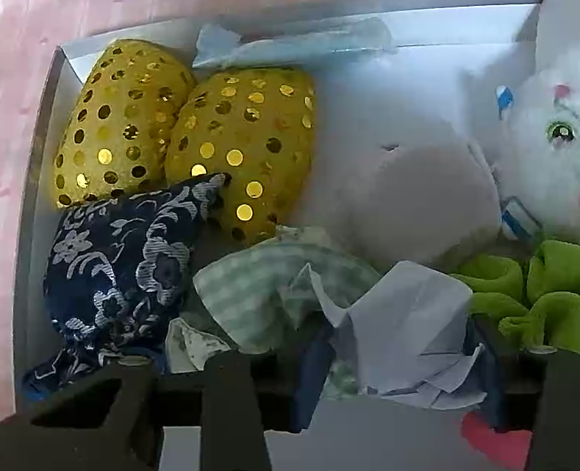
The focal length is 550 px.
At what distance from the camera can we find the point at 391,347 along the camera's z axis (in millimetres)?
135

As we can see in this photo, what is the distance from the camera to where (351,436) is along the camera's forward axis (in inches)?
6.93

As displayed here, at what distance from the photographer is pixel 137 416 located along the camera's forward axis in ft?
0.27

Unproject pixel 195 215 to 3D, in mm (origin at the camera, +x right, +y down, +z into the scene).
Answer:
(-32, -6, 183)

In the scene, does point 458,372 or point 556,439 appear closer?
point 556,439

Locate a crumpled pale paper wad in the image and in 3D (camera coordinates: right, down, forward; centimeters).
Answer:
(406, 320), at (2.9, 2.2, 13.6)

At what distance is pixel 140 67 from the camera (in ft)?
0.70

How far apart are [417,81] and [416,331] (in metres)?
0.14

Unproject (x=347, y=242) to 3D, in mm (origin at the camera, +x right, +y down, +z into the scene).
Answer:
(20, 3, 194)

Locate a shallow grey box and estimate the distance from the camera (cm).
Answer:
[39,173], 20.8 cm

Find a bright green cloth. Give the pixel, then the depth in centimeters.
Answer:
(559, 297), 14.6 centimeters

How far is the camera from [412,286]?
0.14 meters

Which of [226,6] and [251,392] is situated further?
[226,6]

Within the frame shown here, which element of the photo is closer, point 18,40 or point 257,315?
point 257,315

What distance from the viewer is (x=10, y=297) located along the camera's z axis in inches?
8.52

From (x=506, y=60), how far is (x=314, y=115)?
0.10 m

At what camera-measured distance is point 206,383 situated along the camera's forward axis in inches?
3.65

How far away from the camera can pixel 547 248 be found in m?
0.16

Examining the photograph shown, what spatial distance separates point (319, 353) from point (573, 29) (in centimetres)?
16.9

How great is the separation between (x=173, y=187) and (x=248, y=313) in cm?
6.3

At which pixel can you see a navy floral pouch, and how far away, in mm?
(119, 259), 173 mm

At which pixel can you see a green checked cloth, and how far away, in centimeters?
[251, 288], 15.6 centimeters
